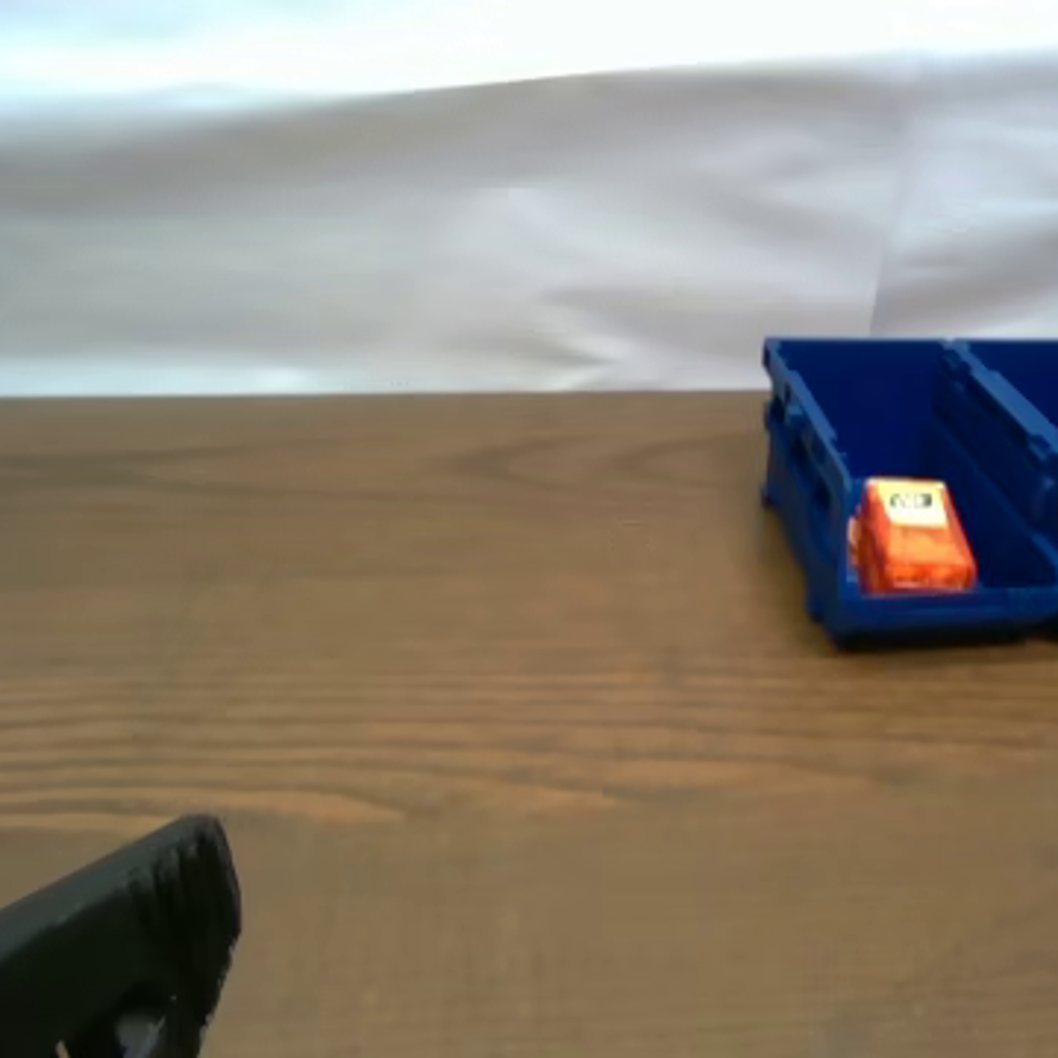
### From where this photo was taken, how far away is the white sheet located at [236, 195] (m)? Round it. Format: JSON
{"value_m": 0.53}

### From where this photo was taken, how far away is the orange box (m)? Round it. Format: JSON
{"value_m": 0.39}

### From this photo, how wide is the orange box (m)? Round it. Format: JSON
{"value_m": 0.05}

